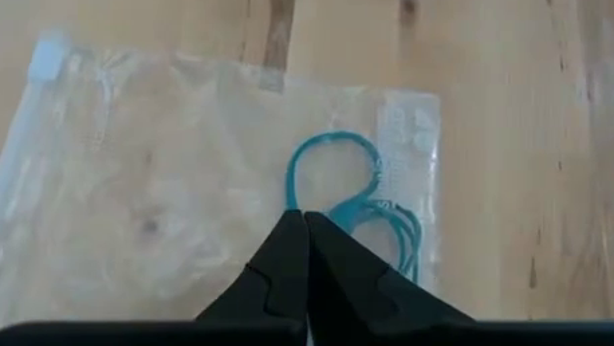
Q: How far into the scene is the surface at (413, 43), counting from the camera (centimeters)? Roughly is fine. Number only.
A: 19
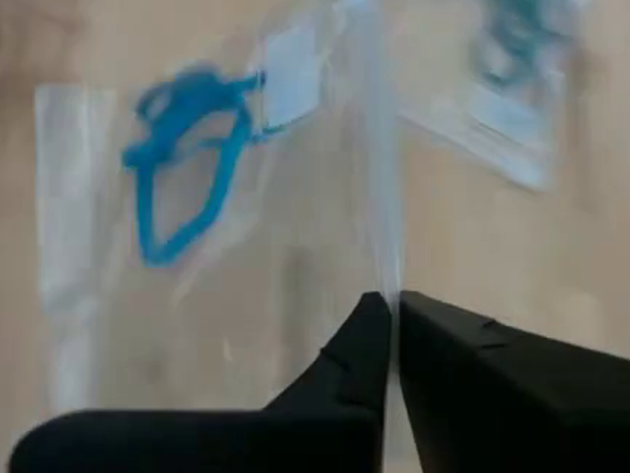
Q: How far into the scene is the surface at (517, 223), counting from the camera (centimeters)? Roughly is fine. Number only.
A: 25
